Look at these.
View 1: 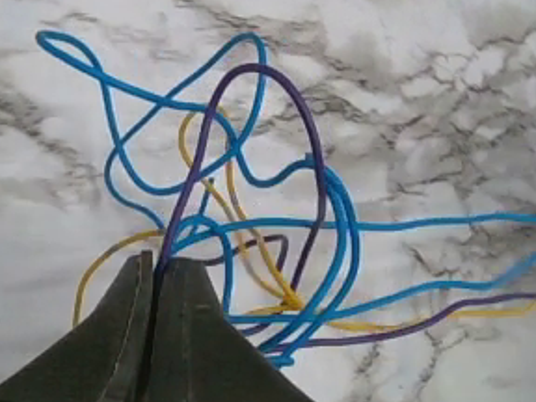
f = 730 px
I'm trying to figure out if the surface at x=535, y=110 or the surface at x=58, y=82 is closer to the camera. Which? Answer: The surface at x=58, y=82.
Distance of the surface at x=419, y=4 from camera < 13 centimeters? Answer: No.
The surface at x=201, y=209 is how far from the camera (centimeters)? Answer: Around 25.5 centimeters.
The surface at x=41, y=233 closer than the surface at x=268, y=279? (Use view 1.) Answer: Yes.
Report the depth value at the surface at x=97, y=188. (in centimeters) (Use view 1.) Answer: Around 23.2 centimeters.
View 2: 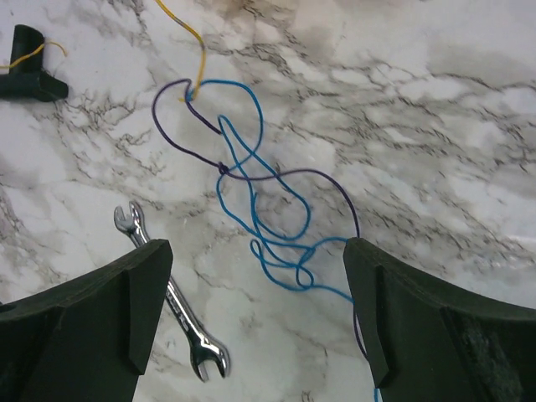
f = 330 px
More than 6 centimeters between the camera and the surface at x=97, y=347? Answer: Yes.
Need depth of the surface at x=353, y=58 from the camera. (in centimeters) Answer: Around 20.7 centimeters.
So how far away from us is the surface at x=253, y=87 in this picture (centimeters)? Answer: Around 22.8 centimeters.
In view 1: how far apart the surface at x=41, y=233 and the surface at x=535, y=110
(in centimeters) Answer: Around 26.4 centimeters.
